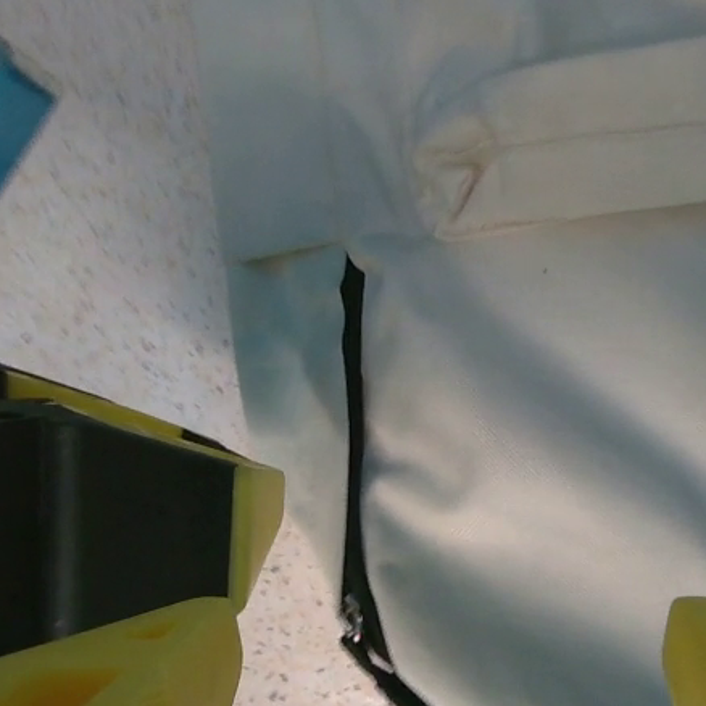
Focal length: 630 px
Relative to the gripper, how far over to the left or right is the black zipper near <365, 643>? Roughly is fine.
1 in to the left

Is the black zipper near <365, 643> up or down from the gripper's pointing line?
down

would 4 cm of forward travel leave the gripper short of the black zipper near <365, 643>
yes

